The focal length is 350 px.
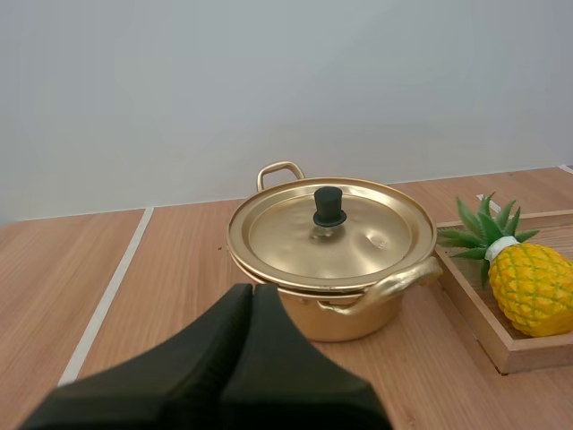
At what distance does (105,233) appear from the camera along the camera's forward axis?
436mm

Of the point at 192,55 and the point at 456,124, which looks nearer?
the point at 192,55

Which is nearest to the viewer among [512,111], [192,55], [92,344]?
[92,344]

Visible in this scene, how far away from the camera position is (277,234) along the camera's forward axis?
283 mm

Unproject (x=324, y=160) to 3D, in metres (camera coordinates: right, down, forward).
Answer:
(0.044, -0.073, 0.482)

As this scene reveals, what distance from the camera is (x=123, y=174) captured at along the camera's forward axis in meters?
0.460

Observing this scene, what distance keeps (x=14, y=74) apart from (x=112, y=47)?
0.373 feet

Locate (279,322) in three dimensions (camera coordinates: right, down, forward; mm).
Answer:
(-3, 29, 91)

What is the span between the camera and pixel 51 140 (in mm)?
426

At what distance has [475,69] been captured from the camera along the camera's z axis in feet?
1.434

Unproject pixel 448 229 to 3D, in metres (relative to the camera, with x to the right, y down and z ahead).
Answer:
(0.148, 0.015, 0.330)

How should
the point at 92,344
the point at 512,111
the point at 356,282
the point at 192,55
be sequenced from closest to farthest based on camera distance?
the point at 356,282 < the point at 92,344 < the point at 192,55 < the point at 512,111

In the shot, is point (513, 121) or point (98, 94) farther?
point (513, 121)

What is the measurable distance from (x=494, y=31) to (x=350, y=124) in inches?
7.93

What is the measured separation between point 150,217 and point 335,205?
0.293m

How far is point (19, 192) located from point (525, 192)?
2.215ft

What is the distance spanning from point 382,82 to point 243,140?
0.191 m

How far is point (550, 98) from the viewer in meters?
0.469

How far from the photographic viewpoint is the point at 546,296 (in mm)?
228

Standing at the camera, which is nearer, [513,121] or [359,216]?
[359,216]

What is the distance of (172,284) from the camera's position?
0.347m

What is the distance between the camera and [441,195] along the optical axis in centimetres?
47.1

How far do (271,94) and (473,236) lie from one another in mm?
277
